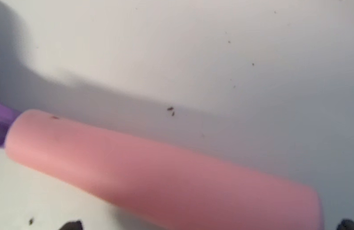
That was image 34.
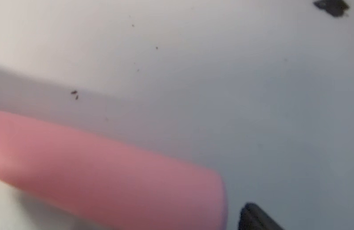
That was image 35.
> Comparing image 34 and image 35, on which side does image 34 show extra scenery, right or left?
left
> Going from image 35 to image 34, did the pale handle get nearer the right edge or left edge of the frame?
right edge
